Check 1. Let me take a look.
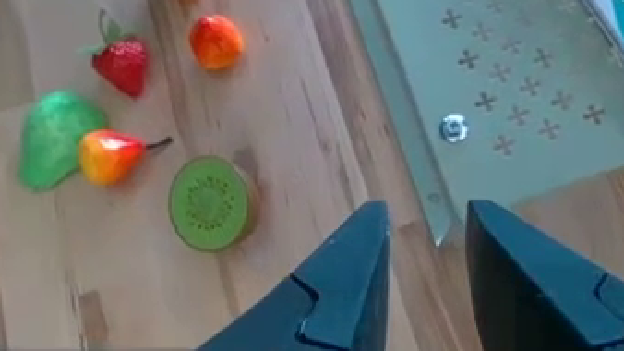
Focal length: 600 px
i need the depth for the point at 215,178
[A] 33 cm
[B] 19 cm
A
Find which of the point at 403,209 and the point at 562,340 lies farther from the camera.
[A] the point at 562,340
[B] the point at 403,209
B
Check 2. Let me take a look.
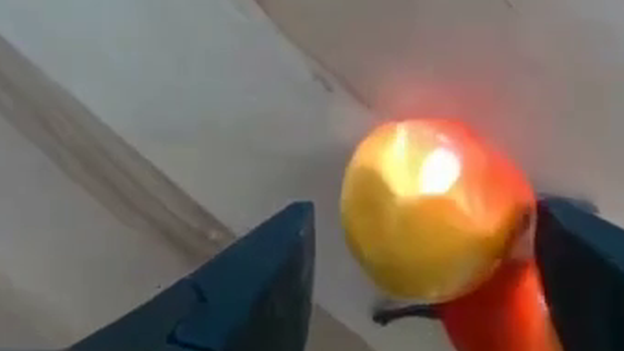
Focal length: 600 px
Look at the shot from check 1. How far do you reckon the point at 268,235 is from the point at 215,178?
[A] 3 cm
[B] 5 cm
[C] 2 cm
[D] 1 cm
B
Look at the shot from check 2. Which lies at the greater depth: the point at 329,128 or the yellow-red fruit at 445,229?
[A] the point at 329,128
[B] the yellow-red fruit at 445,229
A
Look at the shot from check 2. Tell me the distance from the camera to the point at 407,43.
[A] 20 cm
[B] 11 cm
B
